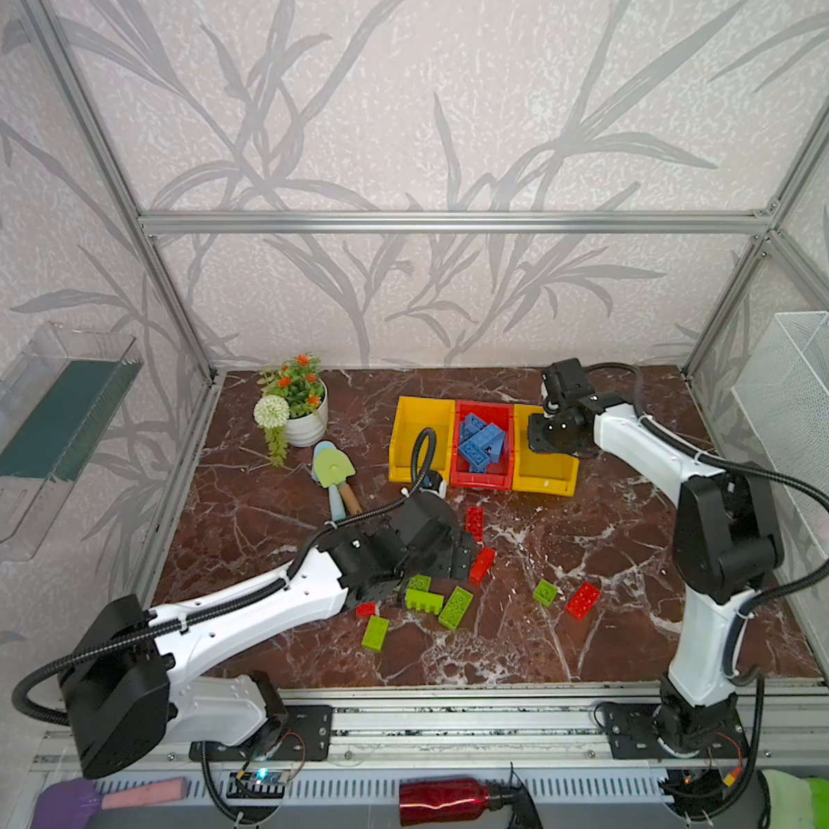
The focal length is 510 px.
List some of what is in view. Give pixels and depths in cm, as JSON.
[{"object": "red brick", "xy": [583, 601], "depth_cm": 86.0}, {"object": "blue brick", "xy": [476, 459], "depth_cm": 101.0}, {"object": "small green brick", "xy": [545, 593], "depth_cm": 87.3}, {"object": "green brick diagonal", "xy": [456, 608], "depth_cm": 85.0}, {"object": "electronics board with led", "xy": [265, 779], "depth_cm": 71.9}, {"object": "green brick toothed", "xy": [426, 602], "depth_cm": 85.5}]
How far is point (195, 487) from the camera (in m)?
1.028
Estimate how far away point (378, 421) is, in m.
1.144
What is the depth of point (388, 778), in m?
0.717
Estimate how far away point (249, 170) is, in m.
0.902
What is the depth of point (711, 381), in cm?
120.0
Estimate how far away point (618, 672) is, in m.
0.810
